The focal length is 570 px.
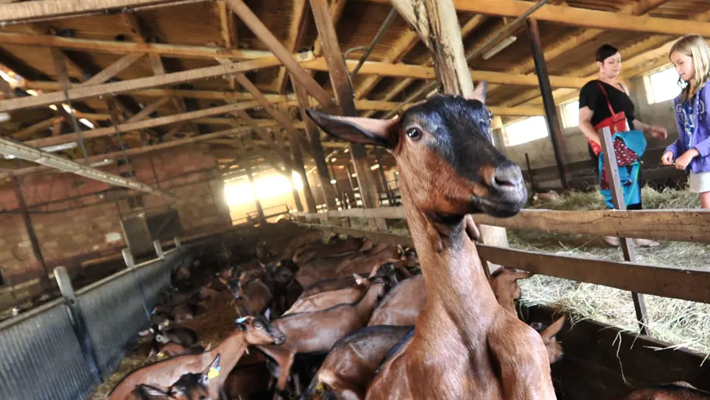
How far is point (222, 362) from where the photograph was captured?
5.46 metres

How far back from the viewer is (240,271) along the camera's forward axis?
12.6 m

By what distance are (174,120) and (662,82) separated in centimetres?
1409

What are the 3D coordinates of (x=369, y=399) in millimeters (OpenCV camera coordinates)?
(126, 1281, 3637)

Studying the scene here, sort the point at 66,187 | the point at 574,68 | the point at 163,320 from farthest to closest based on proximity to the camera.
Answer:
the point at 66,187 > the point at 574,68 > the point at 163,320

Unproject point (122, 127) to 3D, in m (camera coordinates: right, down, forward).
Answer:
(-5.69, -1.78, 17.01)

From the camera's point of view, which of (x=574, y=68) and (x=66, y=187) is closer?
(x=574, y=68)

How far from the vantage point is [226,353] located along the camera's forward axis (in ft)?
18.1

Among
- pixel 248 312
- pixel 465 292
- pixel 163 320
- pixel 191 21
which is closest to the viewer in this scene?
pixel 465 292

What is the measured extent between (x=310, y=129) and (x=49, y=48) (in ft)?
19.8

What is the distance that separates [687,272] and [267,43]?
28.2ft

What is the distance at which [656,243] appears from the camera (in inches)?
193

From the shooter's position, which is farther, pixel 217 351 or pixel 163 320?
pixel 163 320

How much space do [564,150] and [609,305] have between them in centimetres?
640

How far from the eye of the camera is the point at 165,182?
2866 centimetres

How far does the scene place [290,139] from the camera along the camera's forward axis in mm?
20643

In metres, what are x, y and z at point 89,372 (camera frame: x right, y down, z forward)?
(-3.47, 2.43, 8.86)

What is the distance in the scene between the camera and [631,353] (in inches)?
114

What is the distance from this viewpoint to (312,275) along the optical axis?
9135 mm

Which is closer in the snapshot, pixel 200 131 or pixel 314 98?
pixel 314 98

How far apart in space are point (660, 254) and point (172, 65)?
15.9 m

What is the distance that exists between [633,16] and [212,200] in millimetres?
21731

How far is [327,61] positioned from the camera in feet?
29.9
